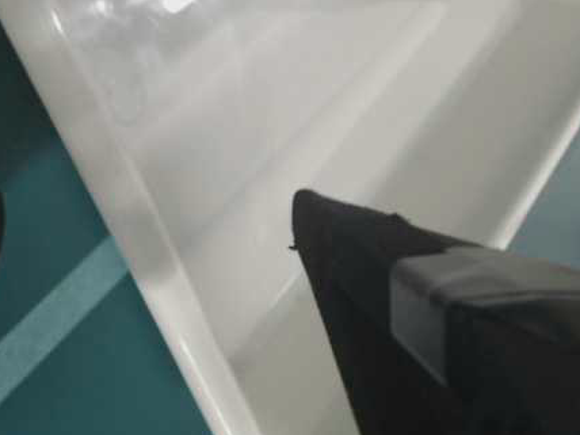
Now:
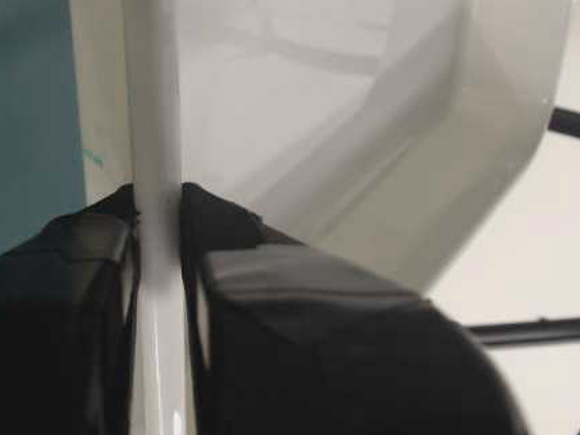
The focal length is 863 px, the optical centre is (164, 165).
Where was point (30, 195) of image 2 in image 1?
[538, 232]
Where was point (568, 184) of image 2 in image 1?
out of view
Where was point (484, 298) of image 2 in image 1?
out of view
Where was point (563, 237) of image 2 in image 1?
out of view
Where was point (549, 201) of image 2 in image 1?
out of view
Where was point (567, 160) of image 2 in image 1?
out of view
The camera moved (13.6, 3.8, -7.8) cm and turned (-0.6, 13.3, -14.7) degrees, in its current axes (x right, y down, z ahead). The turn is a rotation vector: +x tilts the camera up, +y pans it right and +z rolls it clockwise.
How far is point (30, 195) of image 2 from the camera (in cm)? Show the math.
Same point in image 1: (538, 232)
Lens distortion: small
Without the rotation = (538, 232) rotated by (0.6, -13.3, 14.7) degrees = (294, 281)
Shift in x = 294 − 30 = 264 px
Pixels from centre = 294 − 164 = 130 px
Depth = (focal length × move right − pixels from centre × move ahead) / shift = (863 × 13.6 − 130 × (-7.8)) / 264 = (11736.8 − (-1014)) / 264 = 12750.8 / 264 = 48.3 cm
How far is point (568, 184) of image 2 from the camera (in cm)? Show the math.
Same point in image 1: out of view, so can't triangulate
Estimated depth ≈ 127.0 cm
